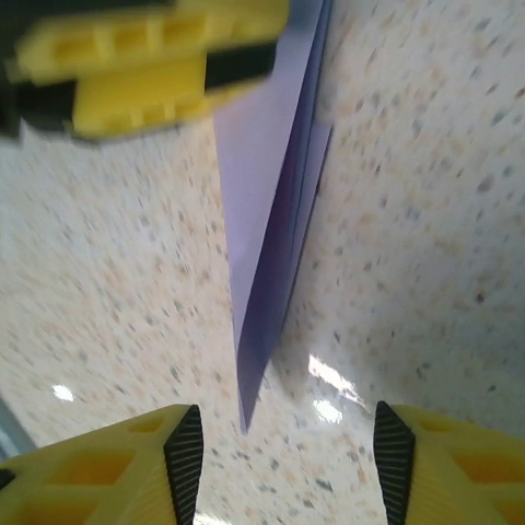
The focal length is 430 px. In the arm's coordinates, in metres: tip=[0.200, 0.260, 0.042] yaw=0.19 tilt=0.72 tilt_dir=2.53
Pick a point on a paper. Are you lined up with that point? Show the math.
Paper: pixel (270, 219)
Spot straight below the gripper: (353, 389)
Gap right in the image ≈ -0.027 m
Gap up in the image ≈ 0.052 m
Image right, in the arm's axes = (cos(yaw), sin(yaw)) = (cos(0.19), sin(0.19)) = (0.982, 0.189)
Image up, in the arm's axes = (-sin(yaw), cos(yaw)) = (-0.189, 0.982)
Move = gap right × image right + gap up × image up = -0.027 × (0.982, 0.189) + 0.052 × (-0.189, 0.982) = (-0.036, 0.046) m
Goal = tip + move = (0.200, 0.260) + (-0.036, 0.046) = (0.164, 0.306) m
Length of the move = √((-0.036)² + 0.046²) = 0.058 m
Lined up (within 0.02 m)? 0.058 ≥ 0.02, so no
